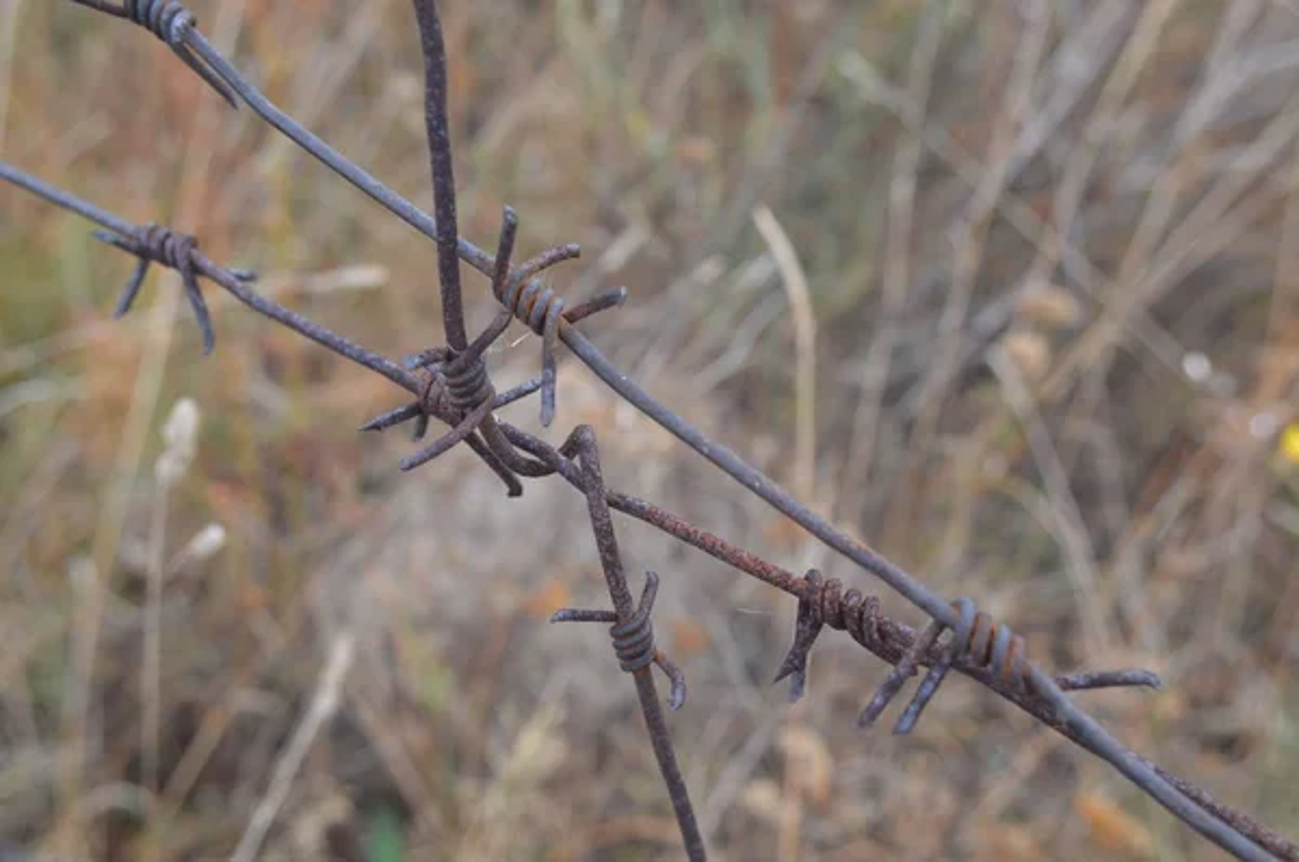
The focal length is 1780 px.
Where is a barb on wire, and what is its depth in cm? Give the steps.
Location: (169, 258)
Endpoints: (98, 230), (215, 332)
Size in pixels = sqrt((215 - 98)**2 + (332 - 230)**2) = 155 px
True size ~ 2.8 cm
Distance = focal length * true size / size in pixels = 1780 * 2.8 / 155 = 32.2 cm
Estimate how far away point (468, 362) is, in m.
0.256
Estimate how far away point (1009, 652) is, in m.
0.242
